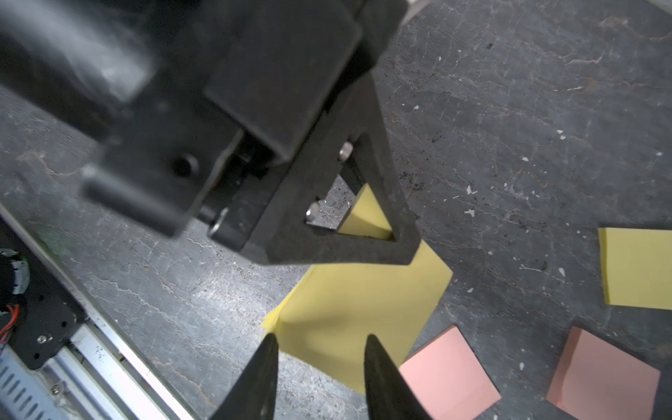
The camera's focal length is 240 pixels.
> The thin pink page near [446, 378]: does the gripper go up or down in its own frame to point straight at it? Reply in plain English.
In the gripper frame, pointing straight at the thin pink page near [446, 378] requires the gripper to move down.
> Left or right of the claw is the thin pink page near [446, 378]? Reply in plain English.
To reach the thin pink page near [446, 378], the hand has to go right.
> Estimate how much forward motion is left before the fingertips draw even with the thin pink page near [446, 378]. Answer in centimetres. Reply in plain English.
Counting only the direction the gripper points, the thin pink page near [446, 378] is ahead of the jaw tips by 8.6 centimetres.
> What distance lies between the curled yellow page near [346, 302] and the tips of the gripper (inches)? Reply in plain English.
The Euclidean distance from the gripper fingertips to the curled yellow page near [346, 302] is 0.7 inches.
